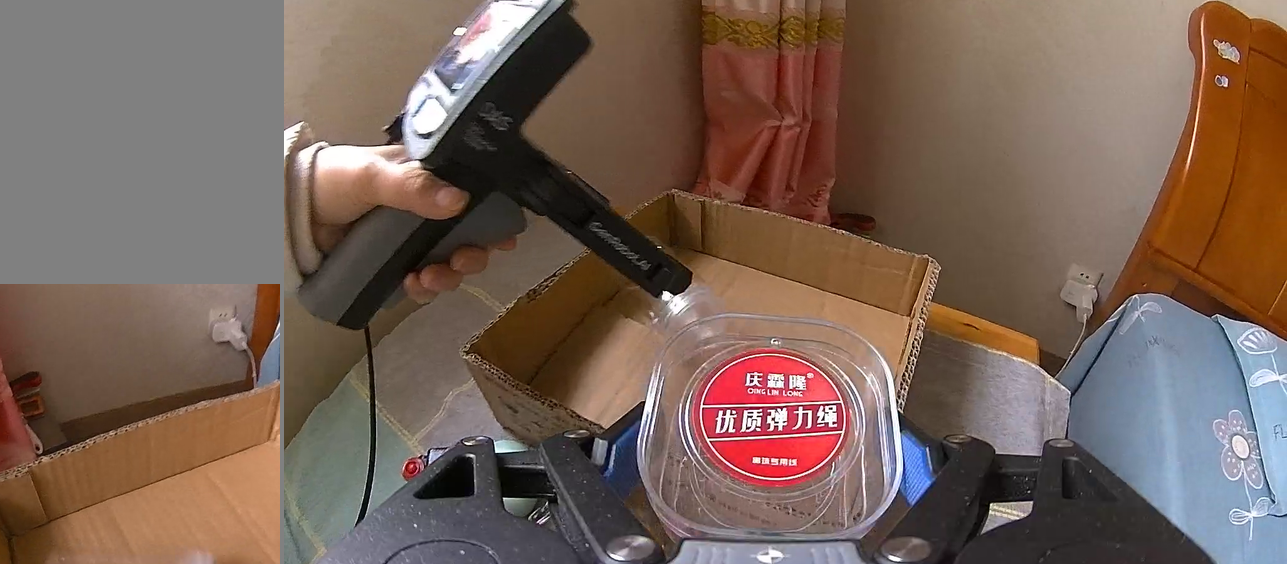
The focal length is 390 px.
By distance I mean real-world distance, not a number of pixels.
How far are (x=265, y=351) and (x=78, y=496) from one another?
0.829 meters

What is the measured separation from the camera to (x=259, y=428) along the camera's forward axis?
1.046 feet

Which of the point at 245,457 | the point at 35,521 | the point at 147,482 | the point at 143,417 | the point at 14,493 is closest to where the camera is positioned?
the point at 14,493

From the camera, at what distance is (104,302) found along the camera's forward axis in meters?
0.928

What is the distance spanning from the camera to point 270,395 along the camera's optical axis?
0.300m

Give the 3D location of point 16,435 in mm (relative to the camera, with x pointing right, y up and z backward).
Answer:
(-244, -17, -743)

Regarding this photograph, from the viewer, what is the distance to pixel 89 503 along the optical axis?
28.2 cm

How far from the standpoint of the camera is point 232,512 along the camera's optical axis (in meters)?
0.279

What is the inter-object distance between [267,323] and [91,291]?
448 mm

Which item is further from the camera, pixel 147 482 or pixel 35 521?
pixel 147 482

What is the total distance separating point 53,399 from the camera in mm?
1039

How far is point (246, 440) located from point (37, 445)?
563mm

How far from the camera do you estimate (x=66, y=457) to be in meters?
0.248

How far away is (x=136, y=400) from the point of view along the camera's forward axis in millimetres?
1156

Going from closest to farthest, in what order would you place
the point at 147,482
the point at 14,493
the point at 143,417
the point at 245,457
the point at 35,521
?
1. the point at 14,493
2. the point at 35,521
3. the point at 147,482
4. the point at 245,457
5. the point at 143,417

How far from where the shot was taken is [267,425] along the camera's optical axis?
32.1 centimetres

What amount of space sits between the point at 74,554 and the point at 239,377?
3.539ft

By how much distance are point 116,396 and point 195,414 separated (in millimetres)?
850

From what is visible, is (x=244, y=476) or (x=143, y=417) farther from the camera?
(x=143, y=417)

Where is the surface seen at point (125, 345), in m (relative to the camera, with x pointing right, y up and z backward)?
(-0.037, 0.211, -1.027)

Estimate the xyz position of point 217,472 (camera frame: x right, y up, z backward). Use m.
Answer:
(0.063, -0.039, -0.310)

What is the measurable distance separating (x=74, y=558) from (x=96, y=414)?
885mm
